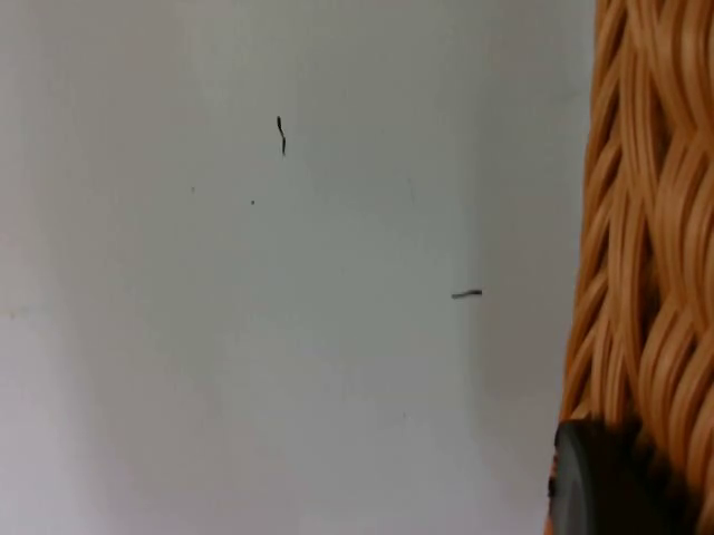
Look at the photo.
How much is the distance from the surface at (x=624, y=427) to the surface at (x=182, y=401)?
Approx. 16.4 cm

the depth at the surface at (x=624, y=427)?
Approx. 14.7 cm

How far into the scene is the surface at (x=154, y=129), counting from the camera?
Approx. 24.1 cm

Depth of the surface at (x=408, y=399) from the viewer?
Approx. 28.6 cm

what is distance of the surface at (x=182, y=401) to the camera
Approx. 25.6 cm

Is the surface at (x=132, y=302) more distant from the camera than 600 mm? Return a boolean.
False

